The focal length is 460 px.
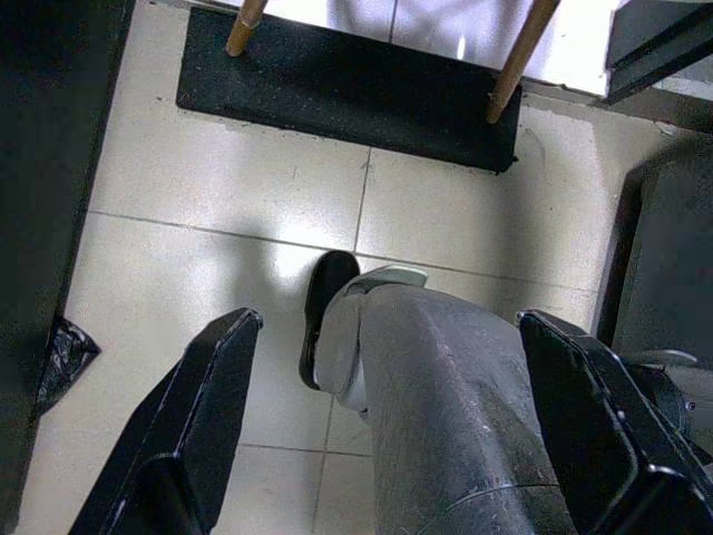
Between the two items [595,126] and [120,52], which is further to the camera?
[595,126]

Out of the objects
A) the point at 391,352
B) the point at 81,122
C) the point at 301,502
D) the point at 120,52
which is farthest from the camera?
the point at 301,502

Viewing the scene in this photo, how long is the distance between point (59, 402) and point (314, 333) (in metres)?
0.332

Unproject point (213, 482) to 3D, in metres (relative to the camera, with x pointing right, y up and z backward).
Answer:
(-0.026, -0.038, -0.081)

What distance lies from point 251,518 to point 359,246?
40.1 centimetres

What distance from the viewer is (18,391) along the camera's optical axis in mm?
509

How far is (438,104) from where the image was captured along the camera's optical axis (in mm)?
614

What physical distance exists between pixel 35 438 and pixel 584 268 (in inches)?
30.93

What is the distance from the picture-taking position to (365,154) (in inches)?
24.51

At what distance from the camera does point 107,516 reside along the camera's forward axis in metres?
0.061

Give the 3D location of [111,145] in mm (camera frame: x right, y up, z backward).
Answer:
(-313, 153, -572)

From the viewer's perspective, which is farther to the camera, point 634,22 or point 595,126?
point 595,126

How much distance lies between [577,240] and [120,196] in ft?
2.105

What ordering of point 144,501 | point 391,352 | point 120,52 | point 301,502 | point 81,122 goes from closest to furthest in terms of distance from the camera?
1. point 144,501
2. point 391,352
3. point 81,122
4. point 120,52
5. point 301,502

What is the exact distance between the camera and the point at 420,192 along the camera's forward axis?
63.8cm

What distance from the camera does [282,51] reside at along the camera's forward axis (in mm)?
576

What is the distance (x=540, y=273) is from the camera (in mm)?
678

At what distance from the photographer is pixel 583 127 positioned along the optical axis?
2.218 ft

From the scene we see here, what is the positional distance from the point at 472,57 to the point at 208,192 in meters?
0.394

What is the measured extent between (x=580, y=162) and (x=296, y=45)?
1.442 ft

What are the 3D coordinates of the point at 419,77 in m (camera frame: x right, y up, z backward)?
(0.078, 0.252, -0.607)

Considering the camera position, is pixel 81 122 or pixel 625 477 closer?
pixel 625 477

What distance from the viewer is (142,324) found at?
59.0cm
